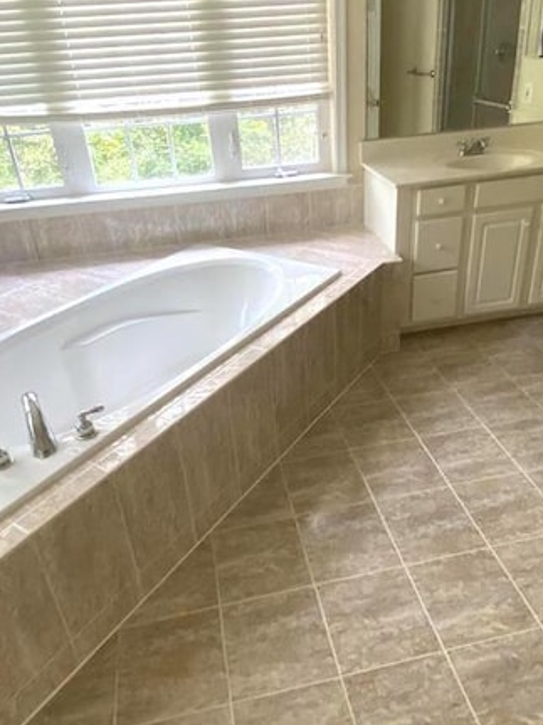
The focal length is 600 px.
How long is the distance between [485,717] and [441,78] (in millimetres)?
2520

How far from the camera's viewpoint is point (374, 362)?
276 centimetres

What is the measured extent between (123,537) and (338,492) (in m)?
0.76

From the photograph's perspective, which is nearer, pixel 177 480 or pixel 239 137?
pixel 177 480

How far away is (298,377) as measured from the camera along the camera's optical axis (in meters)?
2.25

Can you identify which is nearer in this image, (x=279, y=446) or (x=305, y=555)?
(x=305, y=555)

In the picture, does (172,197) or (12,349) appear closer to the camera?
(12,349)

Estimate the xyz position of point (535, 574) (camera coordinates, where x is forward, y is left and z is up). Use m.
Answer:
(1.74, -0.77, -0.61)

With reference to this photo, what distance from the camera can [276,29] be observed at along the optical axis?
2.55m

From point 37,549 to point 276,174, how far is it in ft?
6.71

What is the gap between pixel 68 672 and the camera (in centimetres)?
159

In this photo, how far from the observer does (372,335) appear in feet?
8.84

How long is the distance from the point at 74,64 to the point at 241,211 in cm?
92

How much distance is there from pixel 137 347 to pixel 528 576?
1686 mm

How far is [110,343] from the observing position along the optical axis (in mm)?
2492

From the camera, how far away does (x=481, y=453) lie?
86.3 inches

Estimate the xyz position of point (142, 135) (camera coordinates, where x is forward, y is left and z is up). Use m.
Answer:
(2.71, 0.58, 1.03)

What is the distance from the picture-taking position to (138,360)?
255 cm

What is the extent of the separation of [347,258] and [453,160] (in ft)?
2.40

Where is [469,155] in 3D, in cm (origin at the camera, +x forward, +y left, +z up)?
(281, -95, 99)

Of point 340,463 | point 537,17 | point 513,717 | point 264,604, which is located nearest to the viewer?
point 513,717

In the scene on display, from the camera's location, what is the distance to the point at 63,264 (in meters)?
2.75

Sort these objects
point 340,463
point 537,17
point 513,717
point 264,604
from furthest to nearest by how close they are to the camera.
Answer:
1. point 537,17
2. point 340,463
3. point 264,604
4. point 513,717
